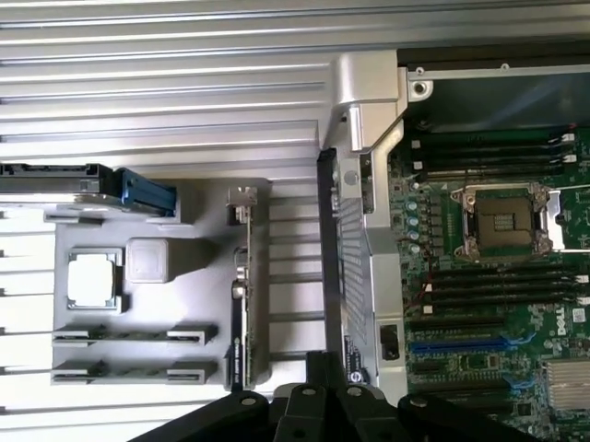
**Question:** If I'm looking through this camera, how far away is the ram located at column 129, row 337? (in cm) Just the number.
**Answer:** 35.2

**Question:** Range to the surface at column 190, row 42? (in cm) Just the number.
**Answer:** 38.6

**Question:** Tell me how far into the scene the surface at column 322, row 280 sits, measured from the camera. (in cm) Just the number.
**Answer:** 37.2

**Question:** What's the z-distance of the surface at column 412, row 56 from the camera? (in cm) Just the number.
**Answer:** 21.0

